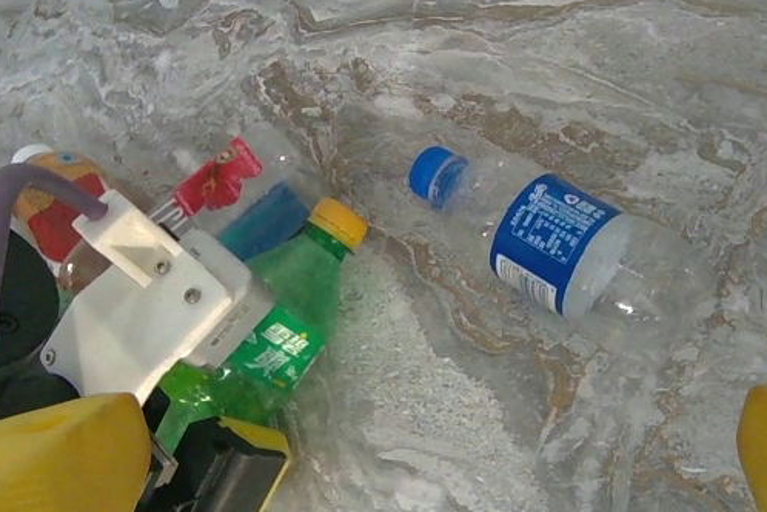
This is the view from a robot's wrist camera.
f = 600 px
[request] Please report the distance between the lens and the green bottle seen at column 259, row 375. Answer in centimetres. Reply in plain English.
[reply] Roughly 28.0 centimetres.
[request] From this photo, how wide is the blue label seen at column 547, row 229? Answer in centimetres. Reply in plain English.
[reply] Best guess: 3.9 centimetres.
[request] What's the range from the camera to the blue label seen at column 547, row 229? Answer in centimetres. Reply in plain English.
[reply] I'd say 26.4 centimetres.
